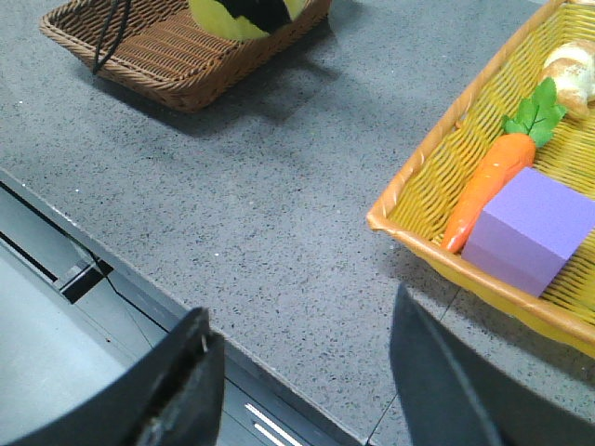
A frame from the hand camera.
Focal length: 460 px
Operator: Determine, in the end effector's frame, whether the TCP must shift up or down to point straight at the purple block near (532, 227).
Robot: down
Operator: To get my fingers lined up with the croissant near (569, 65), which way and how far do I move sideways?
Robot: right 255mm
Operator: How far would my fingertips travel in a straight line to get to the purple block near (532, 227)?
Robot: about 242mm
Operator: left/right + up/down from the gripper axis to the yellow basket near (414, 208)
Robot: right 87mm / down 49mm
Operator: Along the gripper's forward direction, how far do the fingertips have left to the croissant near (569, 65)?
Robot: about 363mm
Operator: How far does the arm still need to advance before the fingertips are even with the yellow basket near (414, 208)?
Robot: about 232mm
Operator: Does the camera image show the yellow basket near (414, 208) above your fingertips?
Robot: yes
